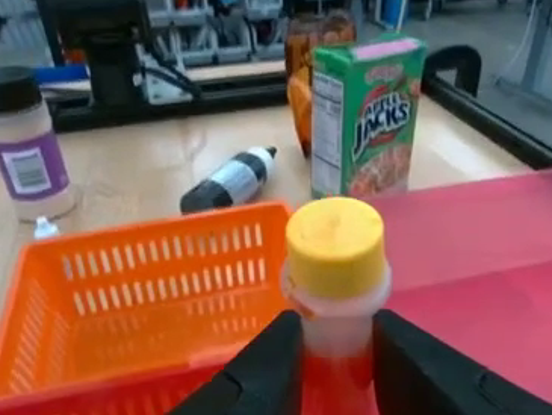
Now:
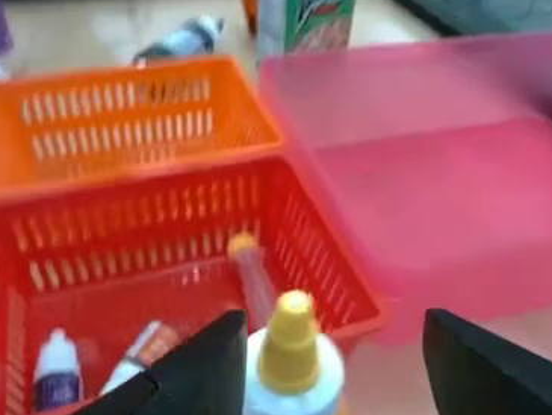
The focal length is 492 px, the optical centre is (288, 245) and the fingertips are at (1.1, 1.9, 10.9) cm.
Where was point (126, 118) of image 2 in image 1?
[173, 269]
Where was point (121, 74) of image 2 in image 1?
[167, 226]
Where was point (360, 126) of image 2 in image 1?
[427, 267]
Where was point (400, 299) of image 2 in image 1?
out of view
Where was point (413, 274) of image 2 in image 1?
out of view
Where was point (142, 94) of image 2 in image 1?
[190, 243]
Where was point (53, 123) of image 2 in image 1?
[95, 278]
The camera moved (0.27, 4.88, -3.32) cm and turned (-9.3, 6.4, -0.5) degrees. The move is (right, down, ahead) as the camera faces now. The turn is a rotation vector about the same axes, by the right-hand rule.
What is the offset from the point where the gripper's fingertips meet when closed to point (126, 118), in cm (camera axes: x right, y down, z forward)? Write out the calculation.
Match in image 1: (173, 269)
Lens distortion: small
Corrected for the turn = (173, 269) rotated by (9.3, -6.4, 0.5) degrees = (112, 187)
Parallax in y = 187 − 118 = 69 px
Pixels from centre = 187 − 245 = -58 px
Depth = (focal length × move down − pixels from centre × move ahead) / parallax = (492 × 4.88 − (-58) × (-3.32)) / 69 = (2400.96 − 192.56) / 69 = 2208.4 / 69 = 32.0 cm
Right of the camera = (x − centre x) × depth / focal length = (126 − 288) × 32.0 / 492 = -10.5 cm
Down from the camera = (y − centre y) × depth / focal length = (118 − 245) × 32.0 / 492 = -8.3 cm
From the fingertips = (right, down, depth) − fingertips = (-10.5, -8.3, 32.0) − (1.1, 1.9, 10.9) = (-11.6, -10.2, 21.1) cm
Would closing now pinch that exact spot? no
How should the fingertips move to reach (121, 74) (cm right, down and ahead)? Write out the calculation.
Match in image 1: (167, 226)
Lens distortion: small
Corrected for the turn = (167, 226) rotated by (9.3, -6.4, 0.5) degrees = (104, 141)
Parallax in y = 141 − 74 = 67 px
Pixels from centre = 141 − 245 = -104 px
Depth = (focal length × move down − pixels from centre × move ahead) / parallax = (492 × 4.88 − (-104) × (-3.32)) / 67 = (2400.96 − 345.28) / 67 = 2055.68 / 67 = 30.7 cm
Right of the camera = (x − centre x) × depth / focal length = (121 − 288) × 30.7 / 492 = -10.4 cm
Down from the camera = (y − centre y) × depth / focal length = (74 − 245) × 30.7 / 492 = -10.7 cm
From the fingertips = (right, down, depth) − fingertips = (-10.4, -10.7, 30.7) − (1.1, 1.9, 10.9) = (-11.5, -12.6, 19.8) cm
Would closing now pinch that exact spot? no
